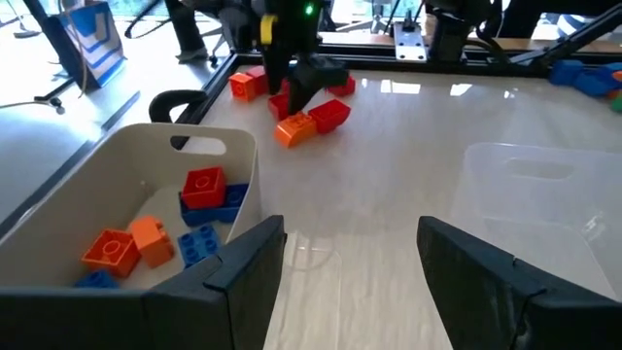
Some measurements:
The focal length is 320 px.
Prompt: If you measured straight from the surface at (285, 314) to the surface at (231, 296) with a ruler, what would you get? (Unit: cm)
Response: I'd say 20.2 cm.

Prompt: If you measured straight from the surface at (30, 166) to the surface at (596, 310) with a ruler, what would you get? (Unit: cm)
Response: I'd say 231.1 cm.

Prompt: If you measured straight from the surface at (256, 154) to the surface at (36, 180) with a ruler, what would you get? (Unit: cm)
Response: I'd say 196.1 cm.

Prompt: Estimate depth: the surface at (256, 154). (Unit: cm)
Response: About 26.8 cm.

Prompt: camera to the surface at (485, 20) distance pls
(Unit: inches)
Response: The depth is 18.4 in.

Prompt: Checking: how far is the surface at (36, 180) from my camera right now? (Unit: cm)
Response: Its depth is about 163.3 cm.

